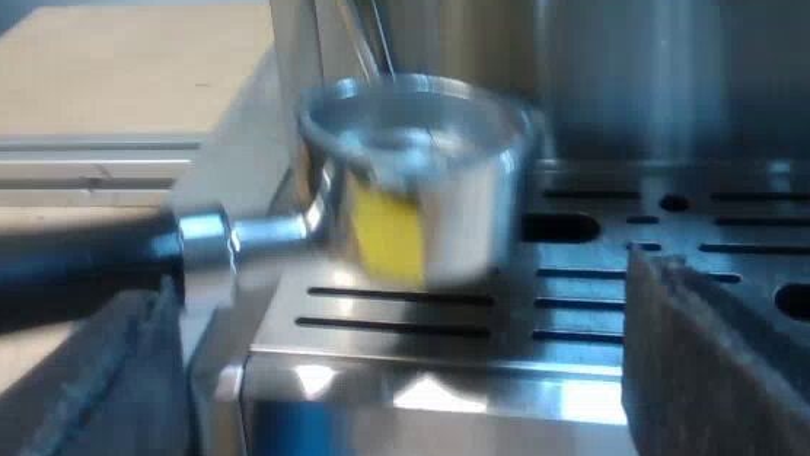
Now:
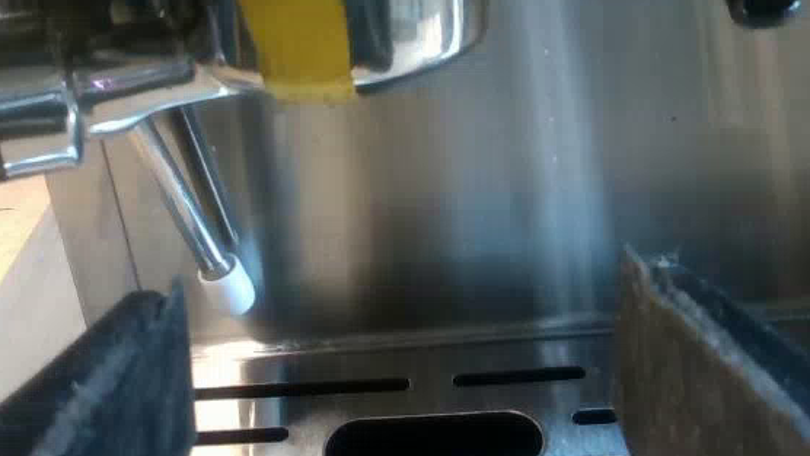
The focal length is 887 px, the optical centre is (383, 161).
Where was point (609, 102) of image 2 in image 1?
out of view
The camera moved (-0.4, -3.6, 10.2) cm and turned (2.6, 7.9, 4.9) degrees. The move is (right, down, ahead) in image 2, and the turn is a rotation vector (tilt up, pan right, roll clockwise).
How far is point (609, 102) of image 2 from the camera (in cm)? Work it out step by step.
Match in image 1: out of view, so can't triangulate
Depth by eye ≈ 23.4 cm
